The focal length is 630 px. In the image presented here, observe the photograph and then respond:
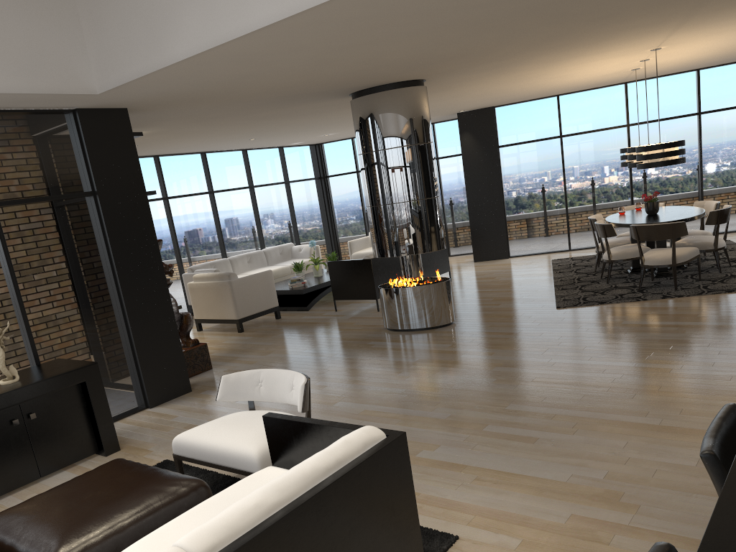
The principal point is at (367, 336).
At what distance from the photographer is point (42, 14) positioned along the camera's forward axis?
463 cm

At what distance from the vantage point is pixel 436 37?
4826 millimetres

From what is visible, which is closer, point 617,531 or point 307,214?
point 617,531

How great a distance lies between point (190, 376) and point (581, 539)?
16.3 feet

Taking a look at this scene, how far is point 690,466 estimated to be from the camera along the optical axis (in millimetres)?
3449

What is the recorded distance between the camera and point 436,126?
506 inches

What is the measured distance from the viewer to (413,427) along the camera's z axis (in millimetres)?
4587

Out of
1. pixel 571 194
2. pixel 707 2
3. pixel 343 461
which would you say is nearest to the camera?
pixel 343 461

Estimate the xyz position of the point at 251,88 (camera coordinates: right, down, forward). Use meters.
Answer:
(-1.05, -2.25, 5.75)

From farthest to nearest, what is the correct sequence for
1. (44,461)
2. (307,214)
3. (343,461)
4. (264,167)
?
(307,214) > (264,167) > (44,461) > (343,461)

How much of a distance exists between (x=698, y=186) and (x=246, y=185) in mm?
8077

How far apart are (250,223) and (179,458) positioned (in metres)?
8.91

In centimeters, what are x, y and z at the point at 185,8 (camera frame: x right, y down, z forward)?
(-119, -214, 414)

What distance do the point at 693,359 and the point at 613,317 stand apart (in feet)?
5.43

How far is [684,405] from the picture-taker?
4.23 meters

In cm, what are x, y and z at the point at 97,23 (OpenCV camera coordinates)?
(-202, -234, 473)

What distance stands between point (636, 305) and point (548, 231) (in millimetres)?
4964

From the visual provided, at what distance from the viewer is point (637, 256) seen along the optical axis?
8041 mm

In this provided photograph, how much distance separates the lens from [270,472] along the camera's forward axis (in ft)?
9.75

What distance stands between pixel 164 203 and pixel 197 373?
4.85 m

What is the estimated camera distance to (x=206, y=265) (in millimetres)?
11035

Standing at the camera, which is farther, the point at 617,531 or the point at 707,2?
the point at 707,2

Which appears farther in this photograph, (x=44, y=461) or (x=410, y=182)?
(x=410, y=182)
